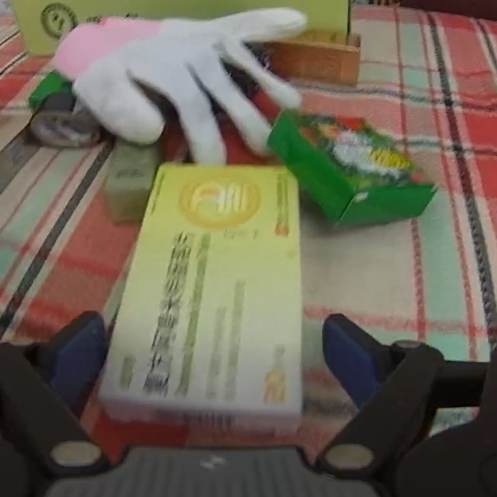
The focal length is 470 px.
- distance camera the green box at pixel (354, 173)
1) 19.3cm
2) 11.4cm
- 1
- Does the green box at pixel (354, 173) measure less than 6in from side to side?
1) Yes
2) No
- 1
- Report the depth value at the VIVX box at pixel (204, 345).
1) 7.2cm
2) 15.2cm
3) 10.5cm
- 2
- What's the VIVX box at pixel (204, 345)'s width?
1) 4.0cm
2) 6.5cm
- 2
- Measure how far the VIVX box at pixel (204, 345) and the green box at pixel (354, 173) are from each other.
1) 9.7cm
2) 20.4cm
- 1
